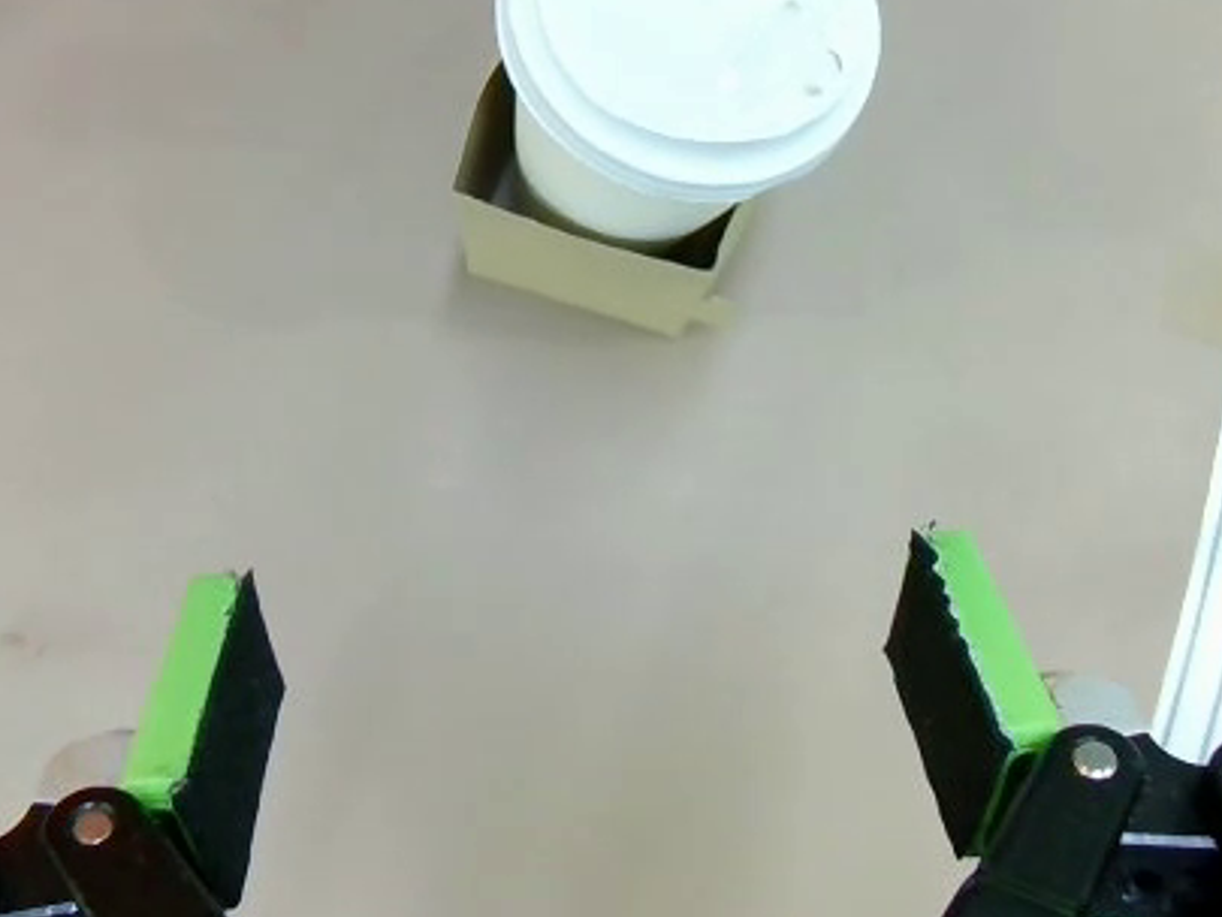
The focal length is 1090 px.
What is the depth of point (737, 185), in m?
0.235
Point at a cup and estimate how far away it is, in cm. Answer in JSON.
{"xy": [689, 16], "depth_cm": 23.3}
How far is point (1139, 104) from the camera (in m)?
0.428
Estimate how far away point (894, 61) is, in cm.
43.0
